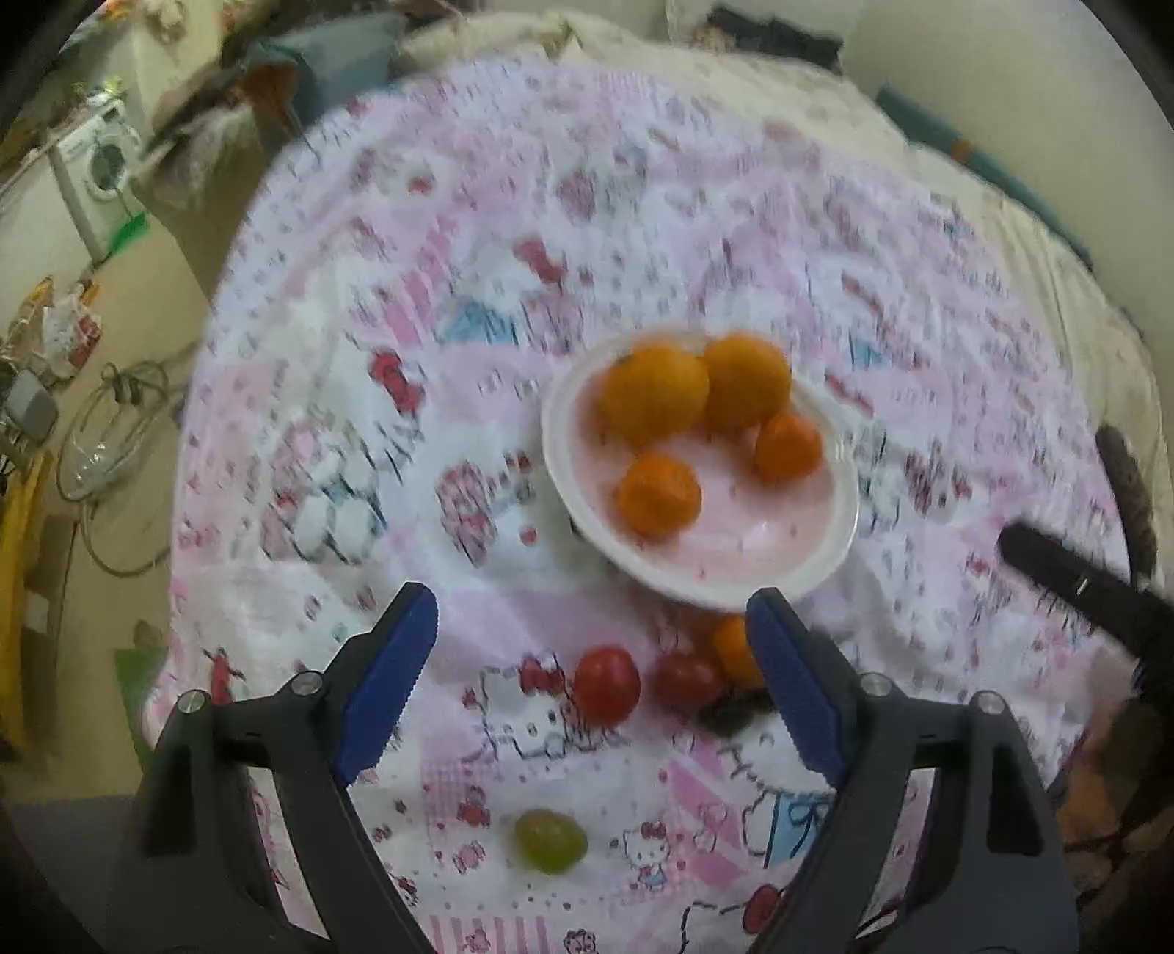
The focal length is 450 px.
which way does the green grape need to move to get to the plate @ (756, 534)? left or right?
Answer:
right
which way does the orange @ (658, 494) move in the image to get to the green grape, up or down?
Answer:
down
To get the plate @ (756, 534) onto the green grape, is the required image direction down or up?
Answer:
down
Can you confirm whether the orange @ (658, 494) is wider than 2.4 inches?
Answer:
no
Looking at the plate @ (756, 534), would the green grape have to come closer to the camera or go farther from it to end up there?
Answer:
farther
